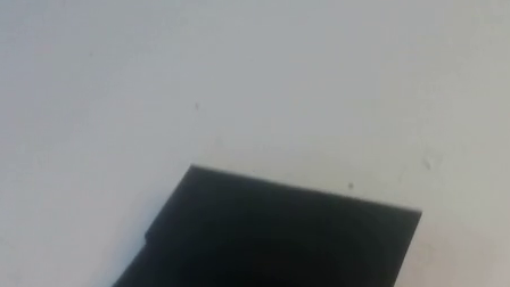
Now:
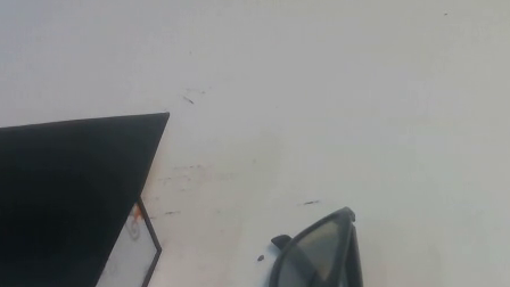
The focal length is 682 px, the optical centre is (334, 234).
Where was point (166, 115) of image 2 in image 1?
[419, 214]
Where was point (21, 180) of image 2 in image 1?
[296, 246]
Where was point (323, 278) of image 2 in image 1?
out of view
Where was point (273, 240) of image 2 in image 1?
out of view
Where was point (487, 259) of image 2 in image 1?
out of view
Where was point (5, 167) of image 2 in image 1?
[283, 227]
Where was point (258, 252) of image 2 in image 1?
out of view
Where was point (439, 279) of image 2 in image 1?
out of view
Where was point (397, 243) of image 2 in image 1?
out of view
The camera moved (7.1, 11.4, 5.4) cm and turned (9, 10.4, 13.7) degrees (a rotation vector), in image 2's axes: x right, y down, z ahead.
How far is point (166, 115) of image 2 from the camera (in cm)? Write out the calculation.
Same point in image 1: (419, 214)
Lens distortion: small
With the camera's turn undone = (419, 214) rotated by (-9, -10.4, -13.7) degrees = (301, 316)
Shift in y = 316 - 115 = 201 px
Pixels from centre = 316 - 234 = 82 px
Depth = (focal length * move down - pixels from centre * move ahead) / shift = (682 * 11.4 - 82 * 5.4) / 201 = (7774.8 - 442.8) / 201 = 7332 / 201 = 36.5 cm
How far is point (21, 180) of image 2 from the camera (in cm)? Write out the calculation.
Same point in image 1: (296, 246)
Lens distortion: small
With the camera's turn undone = (296, 246) rotated by (-9, -10.4, -13.7) degrees = (186, 380)
Shift in y = 380 - 180 = 200 px
Pixels from centre = 380 - 234 = 146 px
Depth = (focal length * move down - pixels from centre * move ahead) / shift = (682 * 11.4 - 146 * 5.4) / 200 = (7774.8 - 788.4) / 200 = 6986.4 / 200 = 34.9 cm
